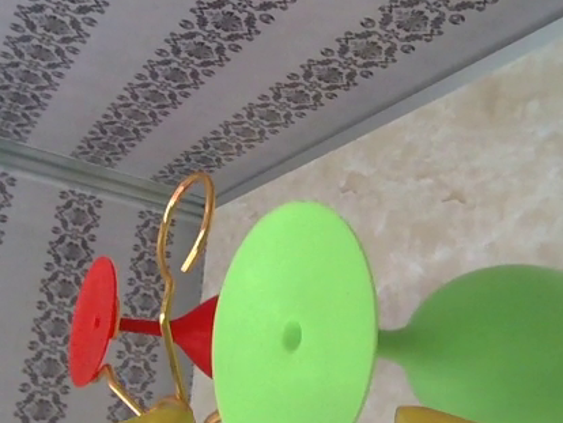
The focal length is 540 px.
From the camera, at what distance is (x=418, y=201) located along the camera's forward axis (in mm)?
538

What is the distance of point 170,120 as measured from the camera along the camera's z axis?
72.6 cm

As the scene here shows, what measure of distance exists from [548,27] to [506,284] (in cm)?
37.5

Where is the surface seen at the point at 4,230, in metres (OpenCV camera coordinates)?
(-0.414, 0.029, 0.803)

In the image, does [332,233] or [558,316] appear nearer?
[332,233]

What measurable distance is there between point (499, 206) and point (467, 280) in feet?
0.942

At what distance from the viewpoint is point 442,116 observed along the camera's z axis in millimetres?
539

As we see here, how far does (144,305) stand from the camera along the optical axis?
2.962ft

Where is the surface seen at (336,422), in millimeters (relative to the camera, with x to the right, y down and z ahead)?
(13, 49, 122)

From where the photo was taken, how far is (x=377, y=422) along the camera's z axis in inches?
20.09

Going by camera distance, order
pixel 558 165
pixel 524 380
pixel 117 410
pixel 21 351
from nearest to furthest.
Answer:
1. pixel 524 380
2. pixel 558 165
3. pixel 21 351
4. pixel 117 410

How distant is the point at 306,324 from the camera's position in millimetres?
141

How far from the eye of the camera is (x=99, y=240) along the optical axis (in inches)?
34.80

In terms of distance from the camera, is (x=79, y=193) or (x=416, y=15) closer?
(x=416, y=15)

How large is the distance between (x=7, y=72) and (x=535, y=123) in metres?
0.578

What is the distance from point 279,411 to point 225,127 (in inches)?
24.28

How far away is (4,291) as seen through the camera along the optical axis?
78.4 cm

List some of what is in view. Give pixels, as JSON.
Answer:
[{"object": "green plastic wine glass", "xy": [291, 333]}]
